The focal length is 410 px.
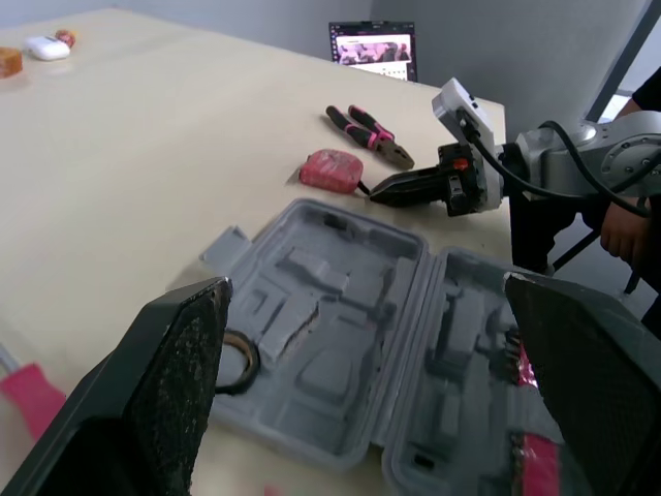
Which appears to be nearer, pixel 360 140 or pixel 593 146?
pixel 593 146

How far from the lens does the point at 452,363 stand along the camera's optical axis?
251 millimetres

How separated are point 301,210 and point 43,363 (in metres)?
0.205

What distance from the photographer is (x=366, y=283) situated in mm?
299

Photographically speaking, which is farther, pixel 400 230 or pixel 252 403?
pixel 400 230

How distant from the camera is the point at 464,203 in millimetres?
358

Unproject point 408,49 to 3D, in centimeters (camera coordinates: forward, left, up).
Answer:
(99.7, -17.9, 49.1)

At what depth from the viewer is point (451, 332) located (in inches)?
10.39

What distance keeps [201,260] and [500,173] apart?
0.239m

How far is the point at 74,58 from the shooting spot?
57.8 cm

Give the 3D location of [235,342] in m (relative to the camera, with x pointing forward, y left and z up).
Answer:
(0.238, 0.058, -0.054)

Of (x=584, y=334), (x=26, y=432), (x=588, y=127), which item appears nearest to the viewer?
(x=584, y=334)

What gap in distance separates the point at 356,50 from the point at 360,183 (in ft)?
2.111

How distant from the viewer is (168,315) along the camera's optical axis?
0.071m

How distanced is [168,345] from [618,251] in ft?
3.013

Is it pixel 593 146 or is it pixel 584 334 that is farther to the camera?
pixel 593 146

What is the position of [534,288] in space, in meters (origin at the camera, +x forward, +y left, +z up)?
(0.089, -0.043, -0.008)

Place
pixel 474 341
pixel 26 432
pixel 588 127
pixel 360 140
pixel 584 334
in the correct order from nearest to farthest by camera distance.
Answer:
1. pixel 584 334
2. pixel 26 432
3. pixel 474 341
4. pixel 588 127
5. pixel 360 140

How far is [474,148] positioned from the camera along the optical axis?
1.122 feet

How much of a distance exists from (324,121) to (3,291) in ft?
1.257

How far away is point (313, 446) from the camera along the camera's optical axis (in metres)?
0.203

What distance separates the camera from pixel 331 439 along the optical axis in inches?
8.16

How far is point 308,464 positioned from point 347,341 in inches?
3.02
